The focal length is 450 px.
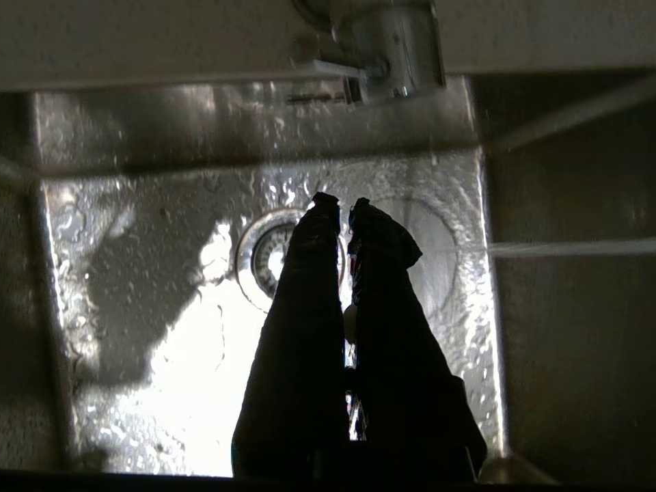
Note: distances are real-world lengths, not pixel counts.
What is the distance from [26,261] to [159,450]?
0.739 feet

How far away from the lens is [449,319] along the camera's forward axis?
0.516 m

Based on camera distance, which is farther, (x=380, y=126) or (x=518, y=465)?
(x=518, y=465)

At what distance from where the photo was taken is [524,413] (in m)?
0.504

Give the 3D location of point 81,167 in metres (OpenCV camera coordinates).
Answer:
(-0.220, -0.070, 0.382)

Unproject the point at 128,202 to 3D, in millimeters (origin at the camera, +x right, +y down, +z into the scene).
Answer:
(-191, -42, 415)

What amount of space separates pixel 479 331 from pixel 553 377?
0.090 m

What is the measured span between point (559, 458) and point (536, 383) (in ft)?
0.253

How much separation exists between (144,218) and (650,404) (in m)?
0.465

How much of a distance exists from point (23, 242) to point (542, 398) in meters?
0.529

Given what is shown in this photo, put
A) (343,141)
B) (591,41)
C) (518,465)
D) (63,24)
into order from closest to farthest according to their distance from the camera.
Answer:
(63,24) < (591,41) < (343,141) < (518,465)

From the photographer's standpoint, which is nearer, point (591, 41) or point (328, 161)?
point (591, 41)

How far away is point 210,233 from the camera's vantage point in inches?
17.39

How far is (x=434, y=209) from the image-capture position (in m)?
0.507

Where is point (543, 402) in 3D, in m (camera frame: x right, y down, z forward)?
(0.224, 0.164, 0.476)

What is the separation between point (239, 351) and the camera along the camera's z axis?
45.7cm

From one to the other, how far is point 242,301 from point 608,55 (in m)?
0.364

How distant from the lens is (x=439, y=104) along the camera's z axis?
1.103 feet

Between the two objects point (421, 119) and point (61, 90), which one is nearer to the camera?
point (61, 90)

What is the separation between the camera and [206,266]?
0.441m

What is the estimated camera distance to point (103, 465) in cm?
42.4

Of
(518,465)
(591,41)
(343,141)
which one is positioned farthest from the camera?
(518,465)

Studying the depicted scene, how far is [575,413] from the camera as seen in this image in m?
0.441
